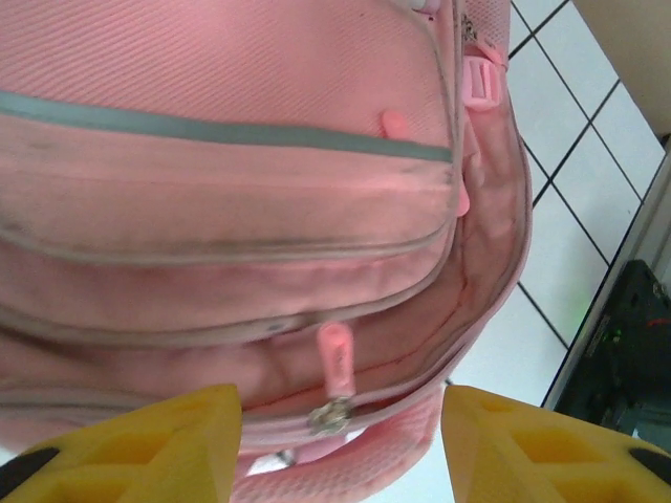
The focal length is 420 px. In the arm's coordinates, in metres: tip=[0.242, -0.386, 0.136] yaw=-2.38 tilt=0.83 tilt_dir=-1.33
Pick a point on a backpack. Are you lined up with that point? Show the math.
Backpack: pixel (268, 198)
Going straight down, the gripper lands at: (249, 384)
Offset right in the picture: about 0.003 m
Offset up in the picture: about 0.072 m
Picture right, in the arm's axes = (cos(yaw), sin(yaw)) = (cos(-2.38), sin(-2.38)) = (-0.724, -0.690)
Picture up, in the arm's axes = (-sin(yaw), cos(yaw)) = (0.690, -0.724)
Move = offset right * picture right + offset up * picture up = 0.003 * (-0.724, -0.690) + 0.072 * (0.690, -0.724) = (0.048, -0.054) m
Goal = tip + move = (0.242, -0.386) + (0.048, -0.054) = (0.290, -0.440) m
Length of the move = sqrt(0.048^2 + (-0.054)^2) = 0.072 m
Lined up (within 0.02 m)? 0.072 >= 0.02, so no
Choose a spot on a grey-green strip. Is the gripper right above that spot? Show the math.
Grey-green strip: pixel (57, 112)
Going straight down, the gripper lands at: (249, 384)
Offset right in the picture: about -0.071 m
Offset up in the picture: about 0.090 m
Picture right, in the arm's axes = (cos(yaw), sin(yaw)) = (cos(-2.38), sin(-2.38)) = (-0.724, -0.690)
Picture up, in the arm's axes = (-sin(yaw), cos(yaw)) = (0.690, -0.724)
Move = offset right * picture right + offset up * picture up = -0.071 * (-0.724, -0.690) + 0.090 * (0.690, -0.724) = (0.114, -0.016) m
Goal = tip + move = (0.242, -0.386) + (0.114, -0.016) = (0.356, -0.402) m
Length of the move = sqrt(0.114^2 + (-0.016)^2) = 0.115 m
Lined up (within 0.02 m)? 0.115 >= 0.02, so no
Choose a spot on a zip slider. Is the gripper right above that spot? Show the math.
Zip slider: pixel (329, 419)
Going straight down, the gripper lands at: (249, 384)
Offset right in the picture: about 0.024 m
Offset up in the picture: about -0.012 m
Picture right, in the arm's axes = (cos(yaw), sin(yaw)) = (cos(-2.38), sin(-2.38)) = (-0.724, -0.690)
Picture up, in the arm's axes = (-sin(yaw), cos(yaw)) = (0.690, -0.724)
Move = offset right * picture right + offset up * picture up = 0.024 * (-0.724, -0.690) + (-0.012) * (0.690, -0.724) = (-0.026, -0.008) m
Goal = tip + move = (0.242, -0.386) + (-0.026, -0.008) = (0.216, -0.394) m
Length of the move = sqrt((-0.026)^2 + (-0.008)^2) = 0.027 m
Lined up (within 0.02 m)? 0.027 >= 0.02, so no
